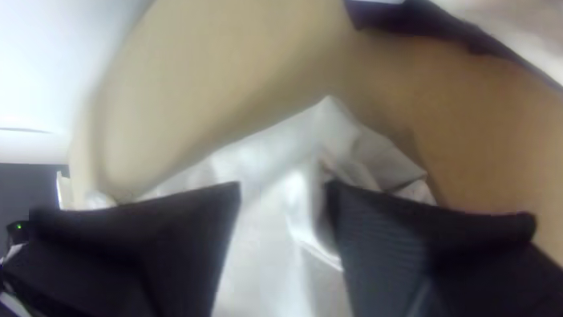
Find the real distance, not the image one, between the spot at pixel (x=361, y=26) and the spot at pixel (x=314, y=302). [cm]
18.3

Find the real distance, not the image one, between the spot at pixel (x=455, y=72) and the spot at pixel (x=107, y=133). [cm]
47.7

Find the real distance, not the image one, between the spot at pixel (x=458, y=12) and the spot at pixel (x=100, y=50). [cm]
75.5

I want to know how far the spot at pixel (x=107, y=133) is from the camera. [cm]
39.8

